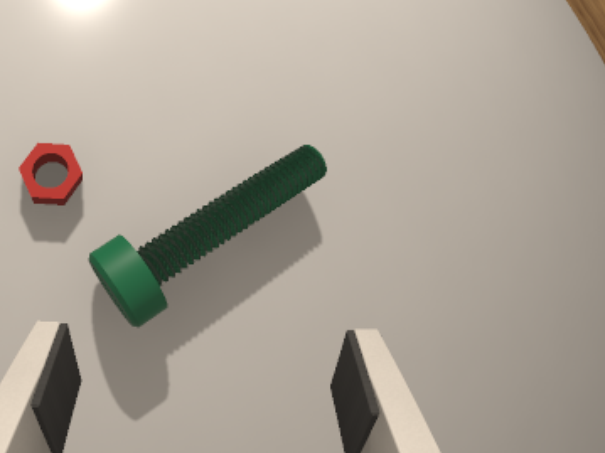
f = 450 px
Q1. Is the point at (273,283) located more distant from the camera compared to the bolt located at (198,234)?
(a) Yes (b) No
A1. a

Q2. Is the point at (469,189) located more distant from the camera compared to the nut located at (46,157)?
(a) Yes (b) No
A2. a

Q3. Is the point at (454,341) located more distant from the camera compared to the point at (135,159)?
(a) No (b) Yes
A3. b

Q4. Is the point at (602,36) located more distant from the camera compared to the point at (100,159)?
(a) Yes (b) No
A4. a

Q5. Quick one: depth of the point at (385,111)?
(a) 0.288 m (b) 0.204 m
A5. a

